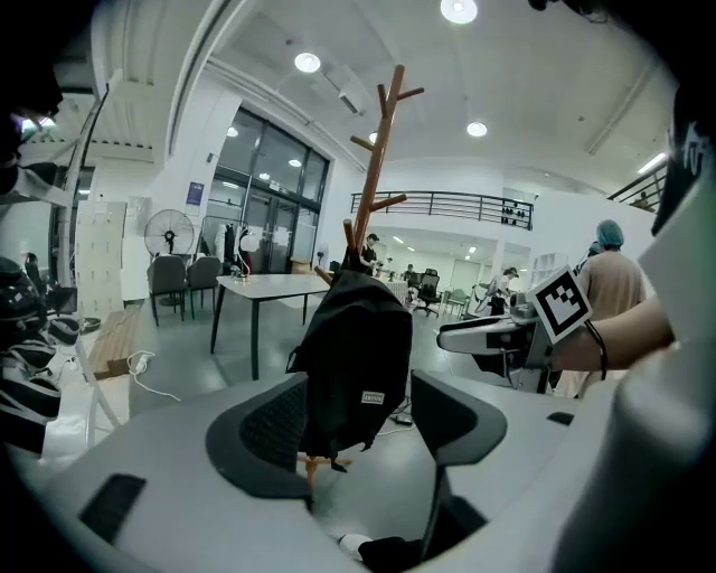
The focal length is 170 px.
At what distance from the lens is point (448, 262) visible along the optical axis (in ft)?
16.707

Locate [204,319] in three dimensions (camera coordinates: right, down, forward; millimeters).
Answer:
(-2065, 447, 1775)

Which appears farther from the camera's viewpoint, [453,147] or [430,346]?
[453,147]

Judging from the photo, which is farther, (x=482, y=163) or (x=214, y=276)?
(x=482, y=163)

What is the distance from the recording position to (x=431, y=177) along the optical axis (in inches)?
178.53

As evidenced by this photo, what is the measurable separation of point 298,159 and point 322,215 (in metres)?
1.962

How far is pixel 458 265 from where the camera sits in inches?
195.42

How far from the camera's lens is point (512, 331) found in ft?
0.519

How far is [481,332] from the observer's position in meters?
0.176

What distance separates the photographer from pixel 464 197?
13.680ft

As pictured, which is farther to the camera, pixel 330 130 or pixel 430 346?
pixel 330 130

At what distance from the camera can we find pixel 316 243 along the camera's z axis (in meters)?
5.546

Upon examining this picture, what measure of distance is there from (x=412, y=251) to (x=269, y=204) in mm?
4713

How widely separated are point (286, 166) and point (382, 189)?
3170mm

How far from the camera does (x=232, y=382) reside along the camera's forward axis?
1.036 metres

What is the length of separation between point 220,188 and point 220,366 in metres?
3.924

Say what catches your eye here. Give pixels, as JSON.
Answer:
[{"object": "backpack", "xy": [358, 359]}]

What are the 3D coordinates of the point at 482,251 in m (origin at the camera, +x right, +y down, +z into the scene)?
(3.866, -1.090, 4.501)
